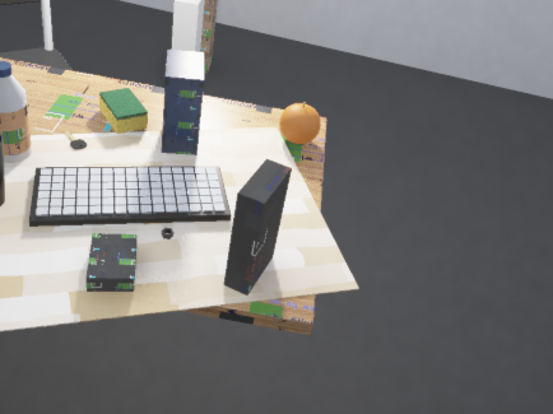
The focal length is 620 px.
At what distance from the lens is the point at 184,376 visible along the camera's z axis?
1.793 m

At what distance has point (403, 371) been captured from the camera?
1.933 meters

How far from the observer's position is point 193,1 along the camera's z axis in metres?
2.339

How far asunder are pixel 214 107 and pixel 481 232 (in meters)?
1.616

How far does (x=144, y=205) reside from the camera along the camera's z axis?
0.954 meters

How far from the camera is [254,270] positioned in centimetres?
84.9

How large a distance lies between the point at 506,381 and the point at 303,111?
4.199 feet

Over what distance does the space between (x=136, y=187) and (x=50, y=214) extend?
0.141 meters

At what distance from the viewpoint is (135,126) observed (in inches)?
44.28

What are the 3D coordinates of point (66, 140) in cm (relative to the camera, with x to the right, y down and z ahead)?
(-36.8, -11.6, 107.7)

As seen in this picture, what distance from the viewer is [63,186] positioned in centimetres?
96.3

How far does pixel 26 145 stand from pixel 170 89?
0.254m

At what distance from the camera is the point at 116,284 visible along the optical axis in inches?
32.63

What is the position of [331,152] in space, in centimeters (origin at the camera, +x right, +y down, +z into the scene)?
(24.7, -24.6, 279.3)

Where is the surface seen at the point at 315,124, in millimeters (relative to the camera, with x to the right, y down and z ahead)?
(71, -153, 1143)

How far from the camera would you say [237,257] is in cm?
83.5
